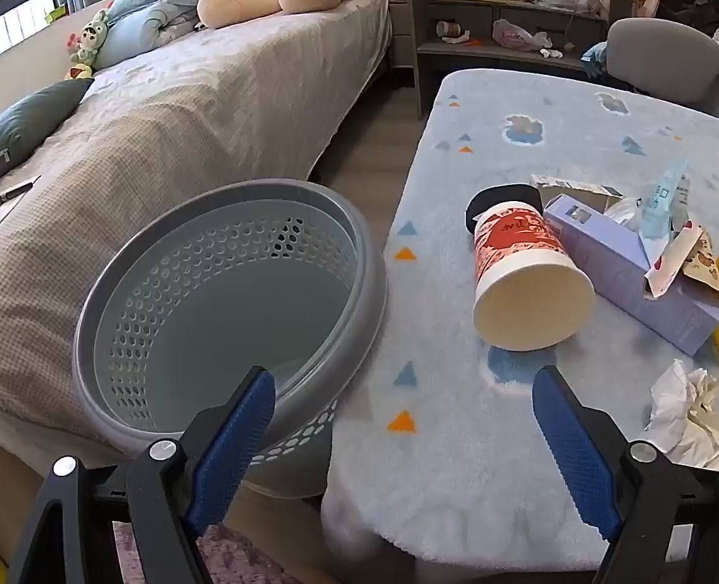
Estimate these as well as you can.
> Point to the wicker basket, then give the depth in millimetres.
No wicker basket in view, so I can't say.
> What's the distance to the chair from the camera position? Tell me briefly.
Around 576 millimetres.
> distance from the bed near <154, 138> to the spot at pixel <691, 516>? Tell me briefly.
Best guess: 661 millimetres.
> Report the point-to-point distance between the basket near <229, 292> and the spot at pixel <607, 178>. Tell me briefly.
Somewhere around 432 millimetres.
